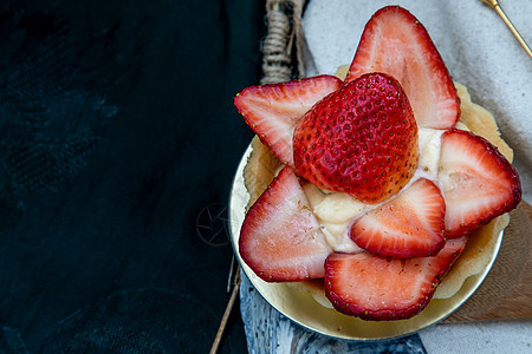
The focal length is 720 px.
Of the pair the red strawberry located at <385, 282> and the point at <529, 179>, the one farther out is the point at <529, 179>.
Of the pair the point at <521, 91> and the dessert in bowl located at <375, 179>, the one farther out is the point at <521, 91>.
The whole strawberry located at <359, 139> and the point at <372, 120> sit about 0.7 centimetres from each other.
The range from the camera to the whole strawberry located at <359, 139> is 21.0 centimetres.
